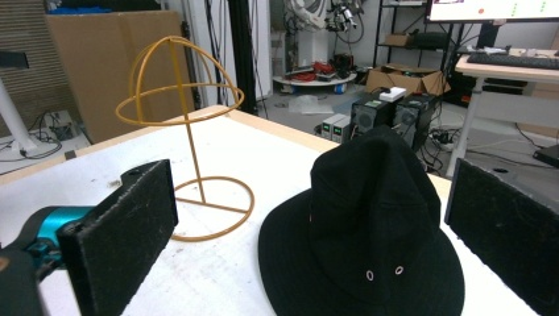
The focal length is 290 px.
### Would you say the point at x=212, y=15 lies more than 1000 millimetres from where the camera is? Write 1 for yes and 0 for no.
1

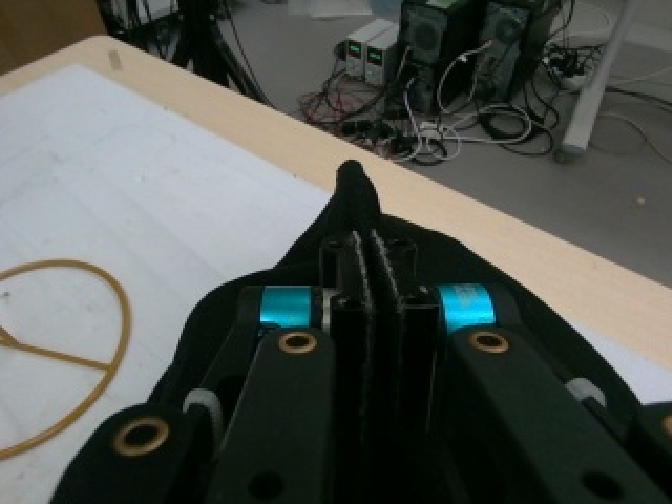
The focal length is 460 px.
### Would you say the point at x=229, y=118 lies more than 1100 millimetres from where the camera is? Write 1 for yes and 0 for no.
0

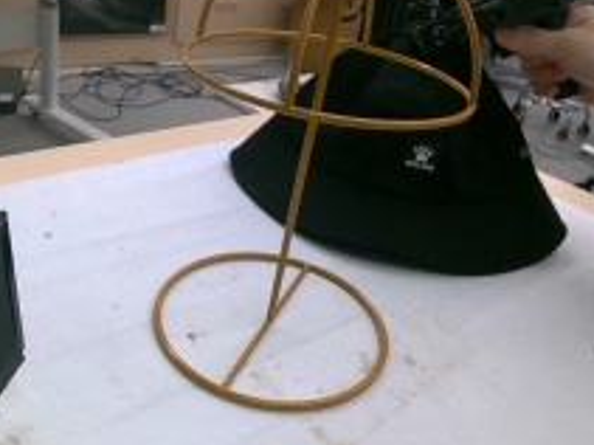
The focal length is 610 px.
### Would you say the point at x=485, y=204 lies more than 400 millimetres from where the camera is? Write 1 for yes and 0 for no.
1

